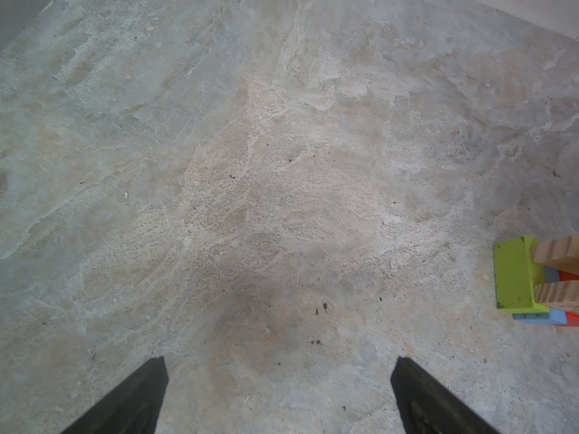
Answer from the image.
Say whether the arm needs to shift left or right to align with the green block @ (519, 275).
right
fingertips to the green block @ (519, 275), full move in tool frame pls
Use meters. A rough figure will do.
right by 0.21 meters, down by 0.04 meters, forward by 0.11 meters
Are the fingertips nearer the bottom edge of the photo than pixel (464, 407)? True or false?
false
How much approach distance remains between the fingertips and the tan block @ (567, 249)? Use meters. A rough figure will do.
0.10 meters
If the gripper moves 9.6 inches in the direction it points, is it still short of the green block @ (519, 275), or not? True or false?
false
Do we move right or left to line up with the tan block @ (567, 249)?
right
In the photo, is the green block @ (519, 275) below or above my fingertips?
above
